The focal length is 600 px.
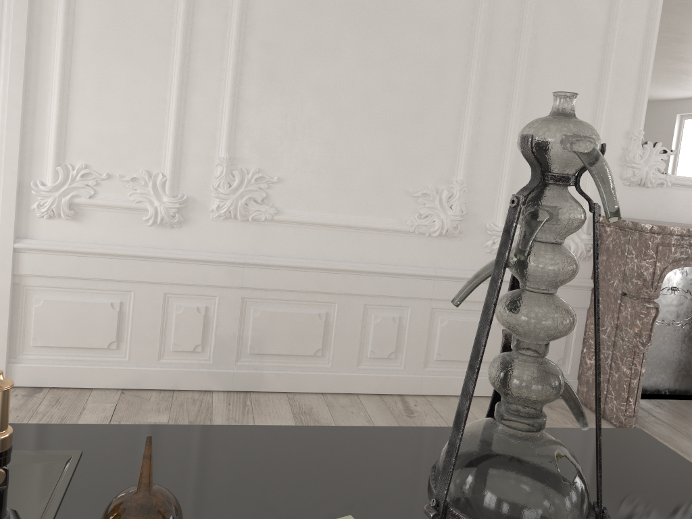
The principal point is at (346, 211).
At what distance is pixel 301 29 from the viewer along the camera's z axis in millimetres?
3365

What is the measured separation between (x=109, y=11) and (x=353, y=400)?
257 centimetres

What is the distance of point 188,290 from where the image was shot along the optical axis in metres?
3.38

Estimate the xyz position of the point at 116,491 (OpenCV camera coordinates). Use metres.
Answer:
(-0.35, 0.42, 0.90)

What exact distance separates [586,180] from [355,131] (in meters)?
1.56

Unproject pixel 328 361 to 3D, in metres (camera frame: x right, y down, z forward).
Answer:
(-0.10, 0.90, 3.61)

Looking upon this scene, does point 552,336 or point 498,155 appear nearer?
point 552,336

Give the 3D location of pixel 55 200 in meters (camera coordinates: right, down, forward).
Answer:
(-1.53, -0.06, 3.14)

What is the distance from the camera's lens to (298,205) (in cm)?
347

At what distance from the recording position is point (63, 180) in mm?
3160

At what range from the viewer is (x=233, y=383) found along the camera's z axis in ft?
11.4

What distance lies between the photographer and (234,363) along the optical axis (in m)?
3.48

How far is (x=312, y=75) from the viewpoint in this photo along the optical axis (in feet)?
11.2

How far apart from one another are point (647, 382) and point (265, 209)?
9.86 ft

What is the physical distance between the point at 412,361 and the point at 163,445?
111 inches

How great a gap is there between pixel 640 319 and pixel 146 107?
3.06 meters

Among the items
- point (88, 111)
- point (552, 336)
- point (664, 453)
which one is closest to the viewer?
point (552, 336)

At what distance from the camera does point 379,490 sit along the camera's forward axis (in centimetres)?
99

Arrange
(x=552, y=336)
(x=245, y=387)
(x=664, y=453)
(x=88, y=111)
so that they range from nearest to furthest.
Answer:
(x=552, y=336) → (x=664, y=453) → (x=88, y=111) → (x=245, y=387)

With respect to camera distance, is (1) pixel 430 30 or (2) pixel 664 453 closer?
(2) pixel 664 453

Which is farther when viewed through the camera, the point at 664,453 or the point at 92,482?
the point at 664,453

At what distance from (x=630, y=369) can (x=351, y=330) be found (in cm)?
168

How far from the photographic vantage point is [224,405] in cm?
330
